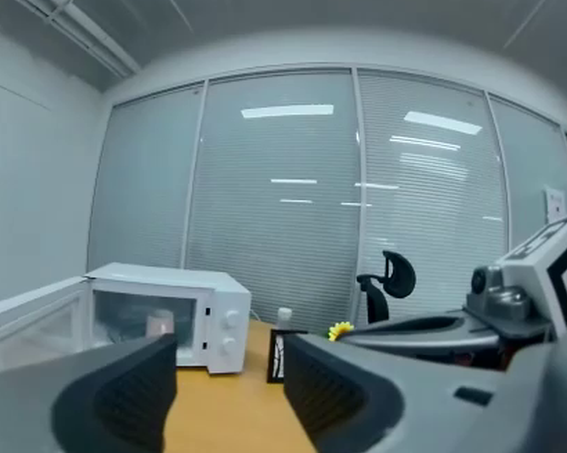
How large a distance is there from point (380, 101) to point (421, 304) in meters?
1.277

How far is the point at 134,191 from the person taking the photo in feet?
4.536

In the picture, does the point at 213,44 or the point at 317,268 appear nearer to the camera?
the point at 317,268

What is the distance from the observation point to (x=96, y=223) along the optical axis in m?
1.382

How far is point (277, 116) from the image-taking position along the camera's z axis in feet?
4.388

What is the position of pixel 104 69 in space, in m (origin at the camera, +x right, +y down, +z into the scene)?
(-1.891, -1.836, 1.472)

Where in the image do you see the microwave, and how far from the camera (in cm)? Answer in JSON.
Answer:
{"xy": [166, 315], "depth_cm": 50.4}

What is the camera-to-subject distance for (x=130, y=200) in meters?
1.376

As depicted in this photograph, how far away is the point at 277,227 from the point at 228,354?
0.847 metres

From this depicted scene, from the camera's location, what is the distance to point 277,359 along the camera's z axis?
533 mm

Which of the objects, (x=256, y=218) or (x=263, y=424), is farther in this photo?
(x=256, y=218)

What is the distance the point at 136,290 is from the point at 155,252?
3.446ft

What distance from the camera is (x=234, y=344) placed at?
491mm

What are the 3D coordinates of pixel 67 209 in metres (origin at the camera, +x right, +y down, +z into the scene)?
(-1.837, -0.171, 1.202)

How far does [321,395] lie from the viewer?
67 mm

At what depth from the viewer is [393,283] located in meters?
0.795

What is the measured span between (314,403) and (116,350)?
79 mm

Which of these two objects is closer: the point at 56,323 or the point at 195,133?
the point at 56,323
